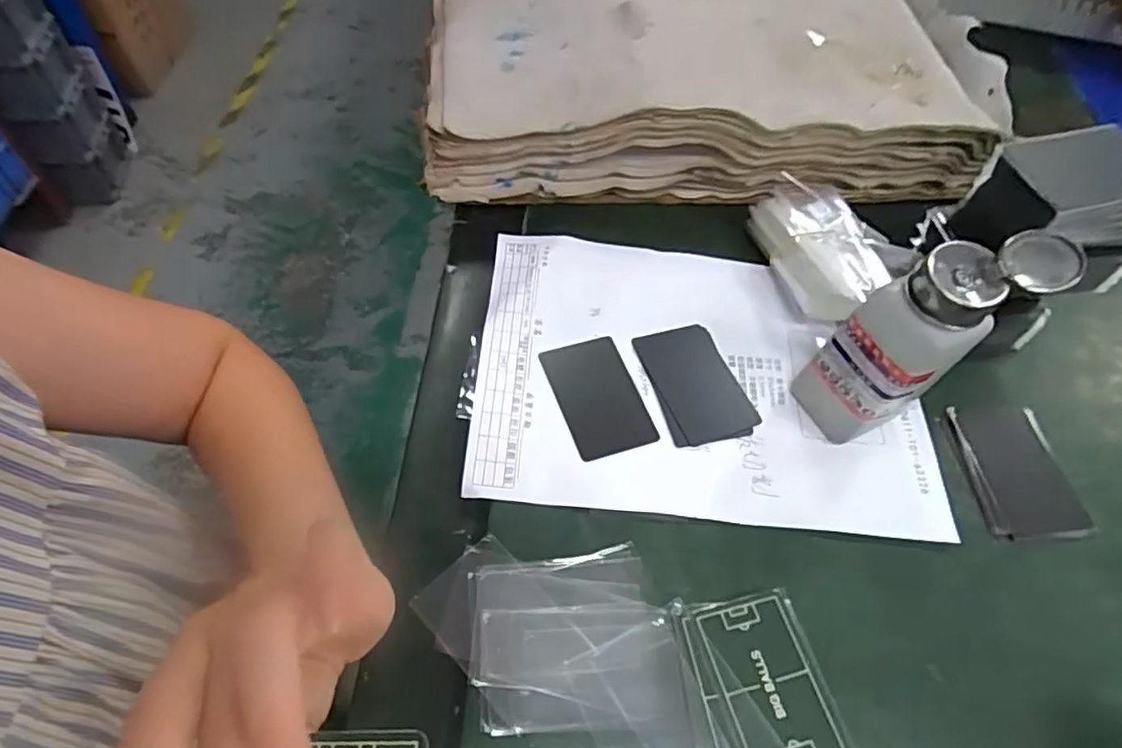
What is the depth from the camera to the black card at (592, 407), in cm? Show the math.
Edge pixels: (576, 343), (623, 452)
Actual span across the line of sight ≈ 7.7 cm
Apparent span = sqrt((623 - 576)^2 + (452 - 343)^2) = 119 px
Focal length ≈ 610 px
Depth = focal length * actual span / apparent span = 610 * 7.7 / 119 = 39.5 cm
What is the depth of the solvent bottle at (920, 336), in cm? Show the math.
Edge pixels: (808, 417), (1058, 234)
Actual span across the line of sight ≈ 17.8 cm
Apparent span = sqrt((1058 - 808)^2 + (417 - 234)^2) = 310 px
Depth = focal length * actual span / apparent span = 610 * 17.8 / 310 = 35.0 cm
